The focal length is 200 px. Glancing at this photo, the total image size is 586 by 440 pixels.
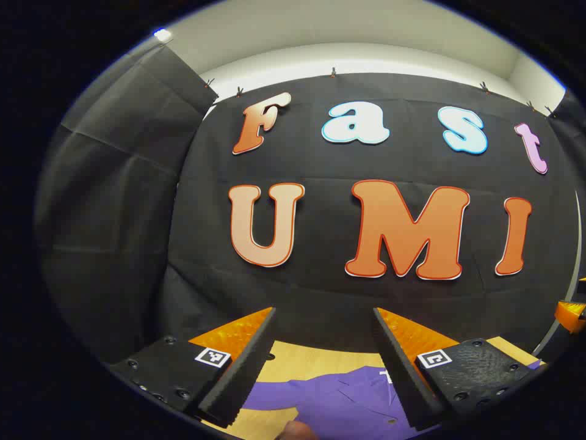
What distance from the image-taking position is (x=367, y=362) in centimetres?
49.3

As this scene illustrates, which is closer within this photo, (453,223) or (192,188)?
(453,223)

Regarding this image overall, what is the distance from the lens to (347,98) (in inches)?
25.59

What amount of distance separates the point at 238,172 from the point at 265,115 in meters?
0.33

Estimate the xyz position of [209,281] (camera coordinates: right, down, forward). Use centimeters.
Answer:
(-37.6, 29.6, 76.5)

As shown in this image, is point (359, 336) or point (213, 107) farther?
point (213, 107)

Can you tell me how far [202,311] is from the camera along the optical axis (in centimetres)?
78.9

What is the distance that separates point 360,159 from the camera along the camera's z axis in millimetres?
592

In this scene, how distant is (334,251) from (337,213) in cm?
13.6

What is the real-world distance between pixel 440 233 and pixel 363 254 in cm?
25.4

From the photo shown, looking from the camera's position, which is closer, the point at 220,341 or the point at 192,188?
the point at 220,341

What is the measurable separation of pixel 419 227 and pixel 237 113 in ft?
3.32

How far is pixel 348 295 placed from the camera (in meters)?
0.57

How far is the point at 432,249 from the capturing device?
46.7cm

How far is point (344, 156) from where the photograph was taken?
618 millimetres

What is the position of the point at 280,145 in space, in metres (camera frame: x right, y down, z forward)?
(-0.060, -0.341, 0.737)

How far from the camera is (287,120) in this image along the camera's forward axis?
2.462ft

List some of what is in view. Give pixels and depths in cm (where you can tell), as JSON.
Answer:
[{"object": "table", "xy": [294, 363], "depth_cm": 52.0}, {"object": "shirt", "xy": [343, 401]}]
